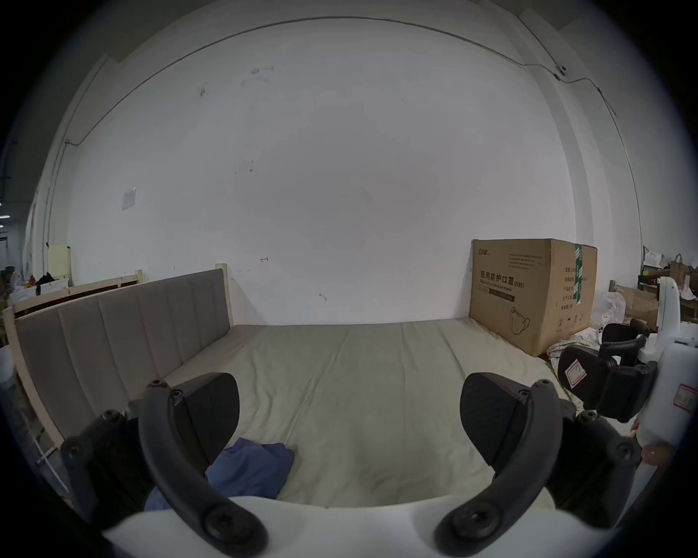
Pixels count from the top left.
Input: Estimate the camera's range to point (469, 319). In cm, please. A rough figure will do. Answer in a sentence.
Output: Point (469, 319) is at a depth of 114 cm.
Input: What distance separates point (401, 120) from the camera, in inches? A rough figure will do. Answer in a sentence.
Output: In this image, the depth of point (401, 120) is roughly 40 in.
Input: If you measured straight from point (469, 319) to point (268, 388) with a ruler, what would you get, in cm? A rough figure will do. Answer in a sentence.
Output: Taking depth into account, point (469, 319) and point (268, 388) are 116 cm apart.
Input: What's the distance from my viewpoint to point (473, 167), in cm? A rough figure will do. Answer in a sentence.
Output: Point (473, 167) sits 105 cm from the camera.
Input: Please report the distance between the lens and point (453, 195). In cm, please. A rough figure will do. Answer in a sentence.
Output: Looking through the camera, point (453, 195) is about 109 cm away.
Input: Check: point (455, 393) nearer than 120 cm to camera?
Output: Yes
